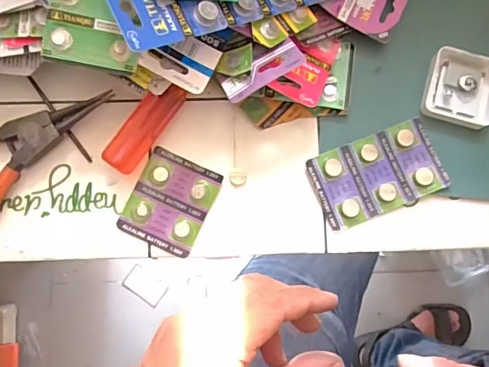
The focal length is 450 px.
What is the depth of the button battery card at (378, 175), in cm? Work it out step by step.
Opposite edges: (317, 198), (435, 152)
Physical size: about 8.3 cm
Size in pixels = sqrt((435 - 317)^2 + (198 - 152)^2) = 127 px
Distance = focal length * physical size / size in pixels = 450 * 8.3 / 127 = 29.4 cm
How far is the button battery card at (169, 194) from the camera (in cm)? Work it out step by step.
Opposite edges: (190, 161), (150, 245)
Physical size: about 6.0 cm
Size in pixels = sqrt((190 - 150)^2 + (245 - 161)^2) = 93 px
Distance = focal length * physical size / size in pixels = 450 * 6.0 / 93 = 29.0 cm
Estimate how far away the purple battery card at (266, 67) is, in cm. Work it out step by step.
Opposite edges: (221, 87), (295, 43)
Physical size: about 5.1 cm
Size in pixels = sqrt((295 - 221)^2 + (87 - 43)^2) = 86 px
Distance = focal length * physical size / size in pixels = 450 * 5.1 / 86 = 26.7 cm
